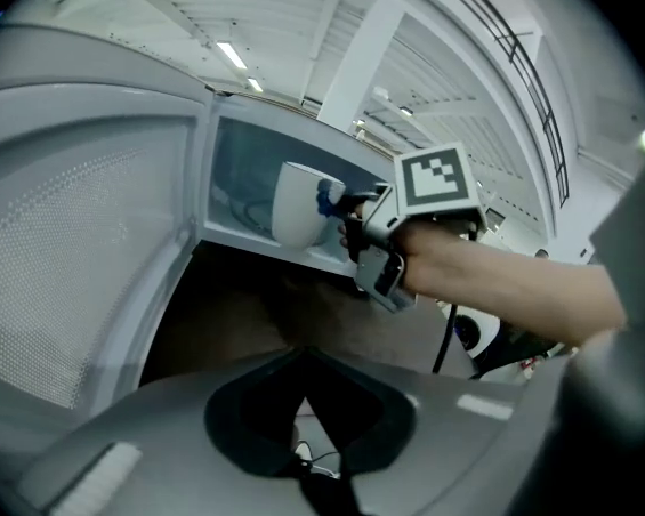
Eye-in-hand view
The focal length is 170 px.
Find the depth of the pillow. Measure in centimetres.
I don't see any pillow in this image.
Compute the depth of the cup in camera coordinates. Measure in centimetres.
19.8 cm.
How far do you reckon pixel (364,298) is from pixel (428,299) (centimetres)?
roughly 30.0 cm
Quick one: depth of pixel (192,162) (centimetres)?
Looks like 15.4 cm.
